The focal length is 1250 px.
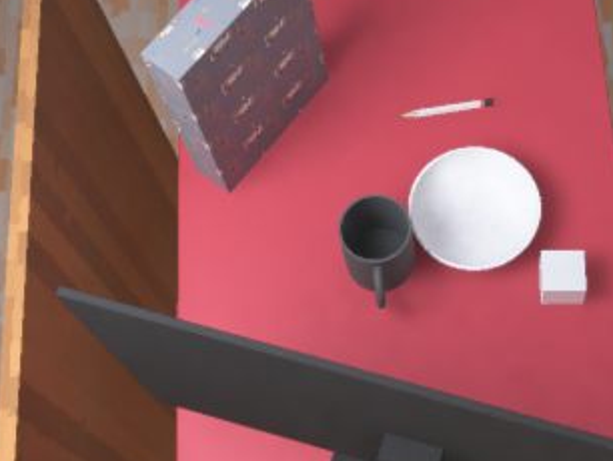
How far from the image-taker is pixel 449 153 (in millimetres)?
1498

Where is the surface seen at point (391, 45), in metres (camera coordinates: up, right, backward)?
(0.240, 0.110, -1.609)

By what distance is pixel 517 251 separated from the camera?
56.80 inches

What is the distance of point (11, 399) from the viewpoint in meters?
1.275

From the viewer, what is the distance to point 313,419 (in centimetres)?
120.2

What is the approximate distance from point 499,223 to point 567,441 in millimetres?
562

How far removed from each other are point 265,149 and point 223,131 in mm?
136

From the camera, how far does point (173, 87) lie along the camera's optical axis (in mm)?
1318

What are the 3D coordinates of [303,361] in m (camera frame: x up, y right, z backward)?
(-0.104, -0.002, -0.993)

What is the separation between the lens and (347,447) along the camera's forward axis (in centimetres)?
128.8

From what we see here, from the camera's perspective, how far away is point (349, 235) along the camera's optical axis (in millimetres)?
1479

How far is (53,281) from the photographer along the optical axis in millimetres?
1417

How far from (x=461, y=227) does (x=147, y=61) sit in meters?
0.439
